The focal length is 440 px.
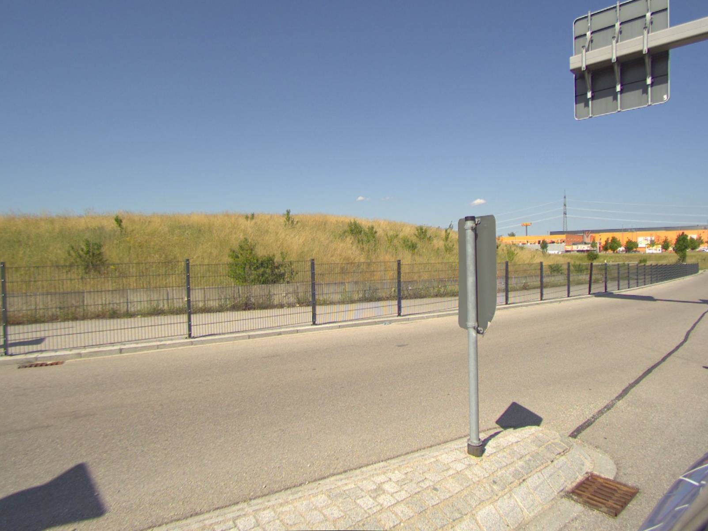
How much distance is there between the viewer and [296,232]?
25955mm

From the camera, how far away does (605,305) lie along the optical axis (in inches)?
583

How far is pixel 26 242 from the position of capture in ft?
56.4

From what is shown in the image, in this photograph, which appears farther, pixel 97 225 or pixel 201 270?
pixel 97 225

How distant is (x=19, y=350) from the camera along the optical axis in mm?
6802

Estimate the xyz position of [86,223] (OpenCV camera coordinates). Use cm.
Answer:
(-1235, -188, 1986)

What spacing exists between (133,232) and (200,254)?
9.93ft

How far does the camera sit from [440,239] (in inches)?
1302

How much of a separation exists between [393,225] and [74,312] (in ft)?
102

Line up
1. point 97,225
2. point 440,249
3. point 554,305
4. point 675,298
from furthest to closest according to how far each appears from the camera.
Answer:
1. point 440,249
2. point 97,225
3. point 675,298
4. point 554,305

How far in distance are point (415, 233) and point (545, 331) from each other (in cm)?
2612

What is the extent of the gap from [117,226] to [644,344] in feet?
67.2

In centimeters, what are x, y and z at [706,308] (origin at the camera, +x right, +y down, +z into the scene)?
(1135, 134, 1453)

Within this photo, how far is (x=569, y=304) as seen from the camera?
14.7m

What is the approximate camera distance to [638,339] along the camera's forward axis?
843 centimetres

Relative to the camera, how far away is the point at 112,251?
16.1 metres

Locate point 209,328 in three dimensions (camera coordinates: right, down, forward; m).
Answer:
(-2.98, 1.26, 9.00)

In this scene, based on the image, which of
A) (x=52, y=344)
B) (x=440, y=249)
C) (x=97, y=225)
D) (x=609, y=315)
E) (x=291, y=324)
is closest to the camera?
(x=52, y=344)

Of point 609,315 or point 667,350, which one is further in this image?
point 609,315

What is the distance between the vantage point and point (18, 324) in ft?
32.8

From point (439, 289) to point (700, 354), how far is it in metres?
11.9

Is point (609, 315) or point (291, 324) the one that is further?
point (609, 315)

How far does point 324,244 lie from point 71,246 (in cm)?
1220
